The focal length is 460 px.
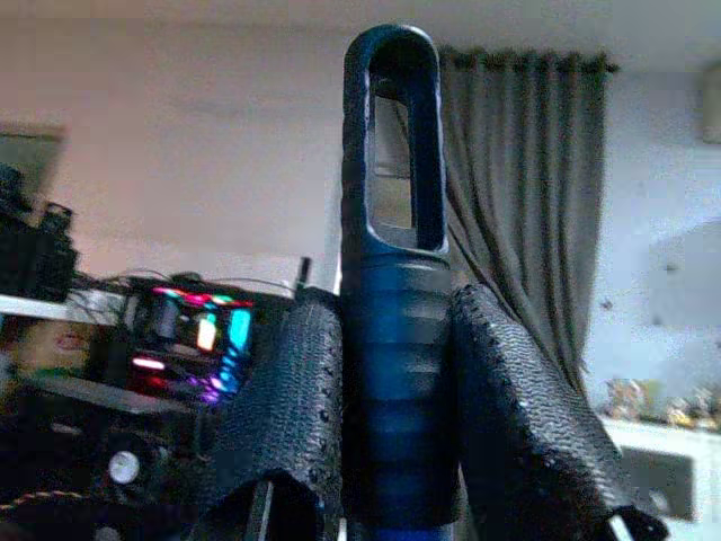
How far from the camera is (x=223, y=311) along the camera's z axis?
1146mm

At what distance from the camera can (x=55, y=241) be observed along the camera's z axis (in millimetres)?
1039

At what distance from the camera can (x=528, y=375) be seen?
6.5cm

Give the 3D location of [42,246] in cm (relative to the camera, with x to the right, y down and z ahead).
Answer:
(-71.0, -4.2, 100.8)

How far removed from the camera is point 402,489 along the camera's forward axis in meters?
0.079

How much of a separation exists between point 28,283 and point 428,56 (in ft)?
3.797

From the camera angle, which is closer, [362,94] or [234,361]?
[362,94]

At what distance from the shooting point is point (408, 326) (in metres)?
0.081

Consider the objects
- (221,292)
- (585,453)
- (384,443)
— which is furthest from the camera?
(221,292)

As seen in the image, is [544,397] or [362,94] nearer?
[544,397]

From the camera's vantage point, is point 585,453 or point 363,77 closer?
point 585,453

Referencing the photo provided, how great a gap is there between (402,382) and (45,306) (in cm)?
116.5

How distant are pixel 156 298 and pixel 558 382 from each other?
117.5 centimetres

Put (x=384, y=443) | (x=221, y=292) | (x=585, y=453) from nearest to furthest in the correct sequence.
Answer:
(x=585, y=453)
(x=384, y=443)
(x=221, y=292)

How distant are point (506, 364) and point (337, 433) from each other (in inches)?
1.05

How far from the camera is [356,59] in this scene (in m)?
0.089

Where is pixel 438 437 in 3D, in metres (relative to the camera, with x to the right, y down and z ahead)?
(0.014, 0.030, 0.080)

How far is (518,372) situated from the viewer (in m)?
0.065

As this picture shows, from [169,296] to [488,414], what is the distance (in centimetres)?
116.6

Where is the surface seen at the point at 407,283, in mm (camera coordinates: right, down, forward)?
(8, 3, 82)

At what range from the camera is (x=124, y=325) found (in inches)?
42.07

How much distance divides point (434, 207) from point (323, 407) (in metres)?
0.049

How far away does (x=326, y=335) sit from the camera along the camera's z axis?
0.079m
